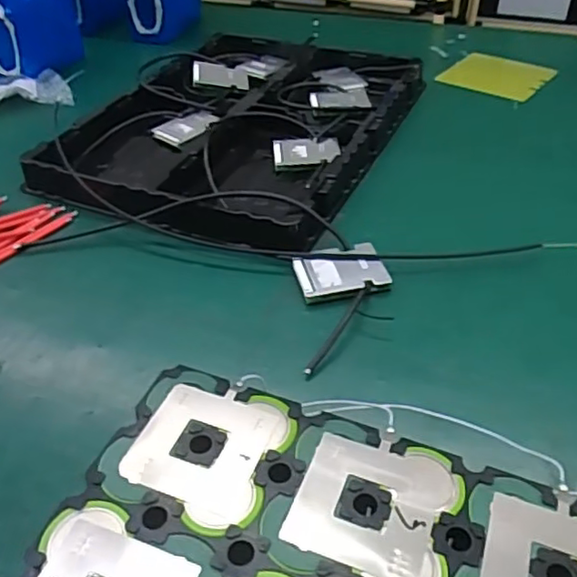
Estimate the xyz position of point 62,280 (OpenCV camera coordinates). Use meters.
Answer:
(-0.209, -0.007, 0.569)

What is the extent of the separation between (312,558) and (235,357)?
0.295 meters

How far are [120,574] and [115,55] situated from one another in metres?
1.005

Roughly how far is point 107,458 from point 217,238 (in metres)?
0.412

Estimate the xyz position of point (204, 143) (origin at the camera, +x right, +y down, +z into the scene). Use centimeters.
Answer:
(-9.5, -16.4, 69.4)

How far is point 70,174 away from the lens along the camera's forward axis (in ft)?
2.128

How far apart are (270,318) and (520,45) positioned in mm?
770

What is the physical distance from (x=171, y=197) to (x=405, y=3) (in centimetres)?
122.7

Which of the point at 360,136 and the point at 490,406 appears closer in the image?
the point at 490,406

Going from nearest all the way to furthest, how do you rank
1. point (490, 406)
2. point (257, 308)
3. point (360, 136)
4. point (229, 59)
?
point (490, 406), point (257, 308), point (360, 136), point (229, 59)

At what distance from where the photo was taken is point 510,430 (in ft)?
1.423

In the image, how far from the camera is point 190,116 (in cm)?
80.4

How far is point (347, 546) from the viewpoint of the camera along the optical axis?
216 millimetres

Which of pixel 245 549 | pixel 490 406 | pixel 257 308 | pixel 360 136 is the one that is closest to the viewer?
pixel 245 549

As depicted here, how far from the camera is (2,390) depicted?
0.477m

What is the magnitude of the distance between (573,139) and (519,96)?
12.7cm

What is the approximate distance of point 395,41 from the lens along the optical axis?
1.030 meters

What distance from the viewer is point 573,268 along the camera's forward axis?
0.558 m

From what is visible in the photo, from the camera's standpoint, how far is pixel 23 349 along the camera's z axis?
51.1 cm

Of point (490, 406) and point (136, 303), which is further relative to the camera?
point (136, 303)

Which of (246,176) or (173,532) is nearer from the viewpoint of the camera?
(173,532)

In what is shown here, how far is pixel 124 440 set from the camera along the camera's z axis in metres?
0.247

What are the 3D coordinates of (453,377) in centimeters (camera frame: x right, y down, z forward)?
(12.8, 6.9, 47.7)
